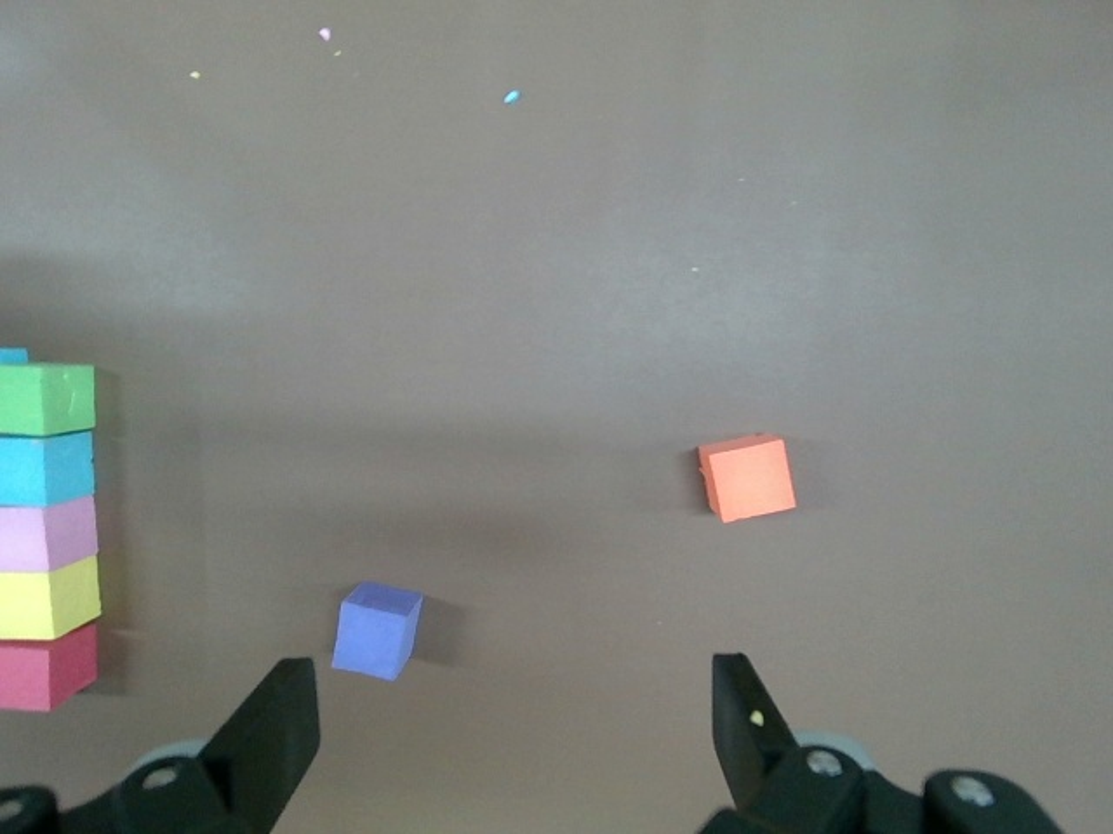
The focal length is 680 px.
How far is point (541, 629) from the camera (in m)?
0.638
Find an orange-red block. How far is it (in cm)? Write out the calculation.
Pixel: (748, 476)
Edges: (707, 485), (789, 468)
Size in pixels = √((789 − 707)² + (485 − 468)²) = 84 px
Physical size ≈ 6.8 cm
Depth = focal length × physical size / size in pixels = 680 × 6.8 / 84 = 55.0 cm
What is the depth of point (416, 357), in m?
0.618
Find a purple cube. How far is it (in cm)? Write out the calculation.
Pixel: (376, 633)
Edges: (368, 672), (385, 585)
Size in pixels = √((385 − 368)² + (672 − 585)²) = 89 px
Physical size ≈ 7.8 cm
Depth = focal length × physical size / size in pixels = 680 × 7.8 / 89 = 59.6 cm
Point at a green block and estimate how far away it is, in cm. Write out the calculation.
Pixel: (47, 400)
Edges: (47, 364), (47, 435)
Size in pixels = 435 − 364 = 71 px
Physical size ≈ 6.3 cm
Depth = focal length × physical size / size in pixels = 680 × 6.3 / 71 = 60.3 cm
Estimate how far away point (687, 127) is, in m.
0.583
